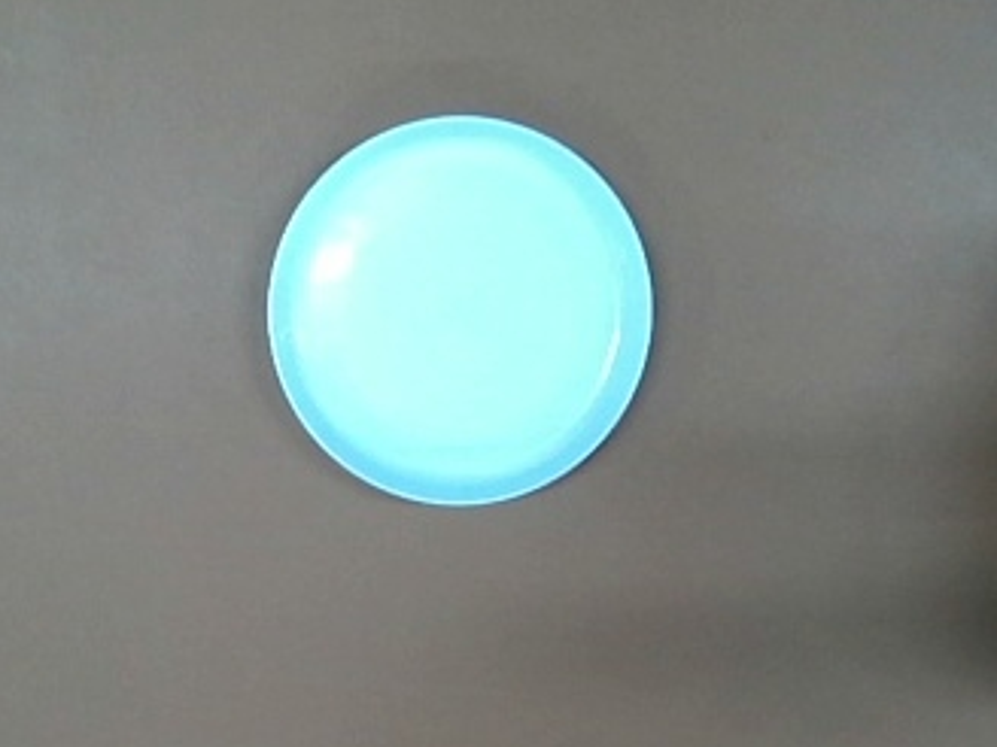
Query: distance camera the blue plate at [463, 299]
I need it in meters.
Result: About 0.581 m from the camera.
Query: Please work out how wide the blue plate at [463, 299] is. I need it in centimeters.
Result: About 18.7 cm across.
